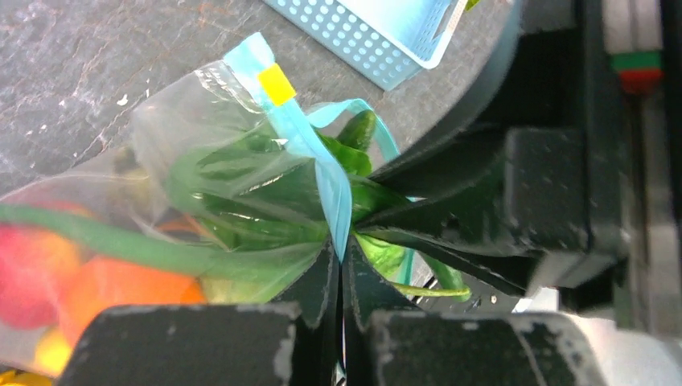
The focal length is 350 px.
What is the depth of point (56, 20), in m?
0.32
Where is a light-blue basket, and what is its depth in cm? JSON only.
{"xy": [367, 36], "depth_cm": 37.6}
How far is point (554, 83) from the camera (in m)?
0.08
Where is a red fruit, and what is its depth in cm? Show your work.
Position in the image: (39, 255)
Edge pixels: (40, 229), (40, 326)
Size in pixels = 326 - 229 = 97 px
Real size ≈ 7.4 cm
Distance from the camera = focal length · real size / size in pixels = 350 · 7.4 / 97 = 26.7 cm
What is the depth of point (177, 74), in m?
0.35
